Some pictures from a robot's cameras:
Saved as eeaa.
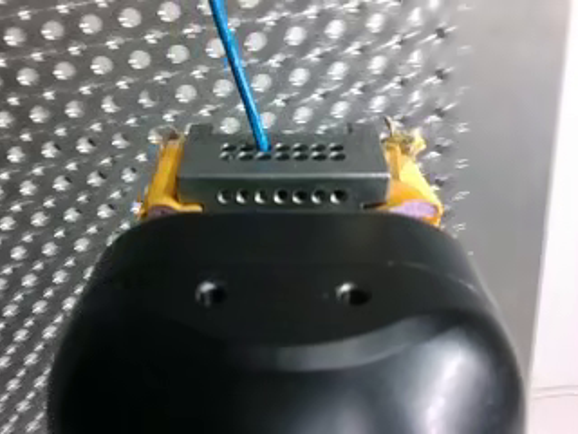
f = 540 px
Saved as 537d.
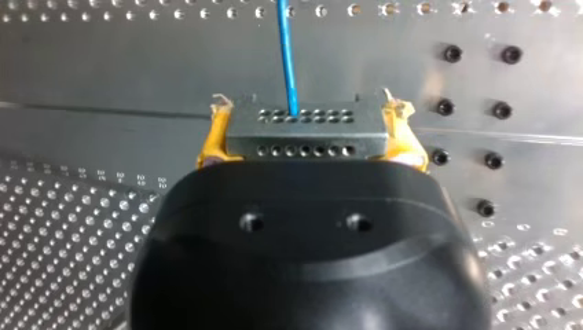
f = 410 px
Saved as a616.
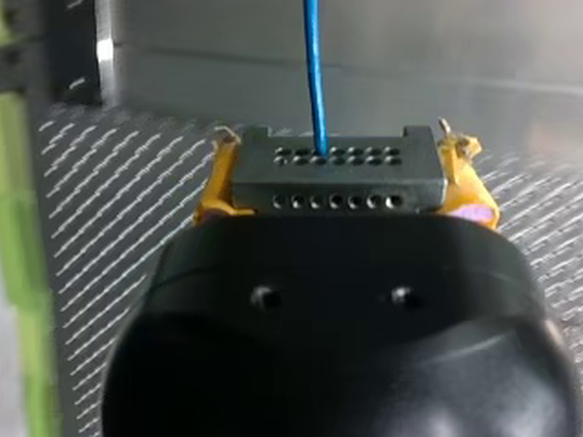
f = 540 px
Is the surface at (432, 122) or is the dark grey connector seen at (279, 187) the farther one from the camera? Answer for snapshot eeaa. The surface at (432, 122).
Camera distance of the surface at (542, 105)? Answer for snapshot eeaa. 0.293 metres.
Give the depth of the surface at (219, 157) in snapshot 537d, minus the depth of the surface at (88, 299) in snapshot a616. -0.439 metres.
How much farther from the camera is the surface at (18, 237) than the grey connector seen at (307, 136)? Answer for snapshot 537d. 0.291 metres.
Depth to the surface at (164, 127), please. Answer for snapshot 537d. 0.315 metres.
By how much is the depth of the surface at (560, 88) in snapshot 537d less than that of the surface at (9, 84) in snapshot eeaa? 0.056 metres.
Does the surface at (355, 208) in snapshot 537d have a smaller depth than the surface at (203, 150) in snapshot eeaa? Yes.
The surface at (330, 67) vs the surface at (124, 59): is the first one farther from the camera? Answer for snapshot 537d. No.
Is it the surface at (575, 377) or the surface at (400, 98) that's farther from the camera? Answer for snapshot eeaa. The surface at (575, 377).
